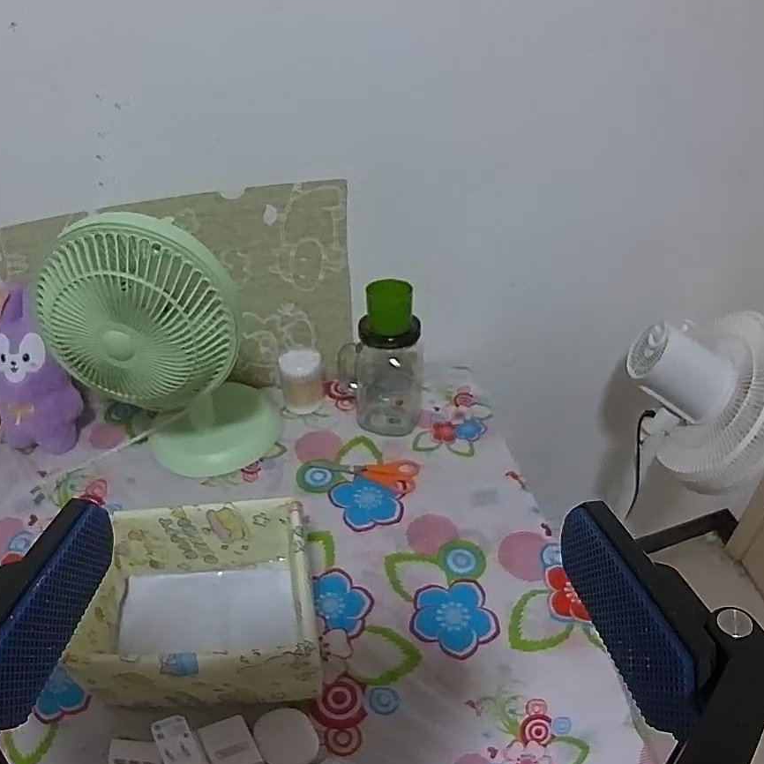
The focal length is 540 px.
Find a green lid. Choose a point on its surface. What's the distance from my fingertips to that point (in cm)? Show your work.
Where the fingertips would meet: at (340, 499), depth ≈ 12.9 cm
Green lid: at (385, 297), depth ≈ 58.1 cm
Ahead = object depth - fingertip depth = 58.1 - 12.9 = 45.2 cm
Right of the fingertips ≈ 5.3 cm
Down from the fingertips ≈ -9.3 cm
Distance = √(ahead² + right² + down²) = √(45.2² + 5.3² + (-9.3)²) = 46.5 cm
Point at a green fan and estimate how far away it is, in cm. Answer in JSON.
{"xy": [136, 305], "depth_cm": 44.9}
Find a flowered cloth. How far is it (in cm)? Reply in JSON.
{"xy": [474, 687], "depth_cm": 37.8}
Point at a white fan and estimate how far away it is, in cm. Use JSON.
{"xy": [729, 380], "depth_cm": 63.7}
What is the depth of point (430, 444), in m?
0.647
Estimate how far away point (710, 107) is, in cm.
62.5
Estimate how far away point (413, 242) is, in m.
0.698
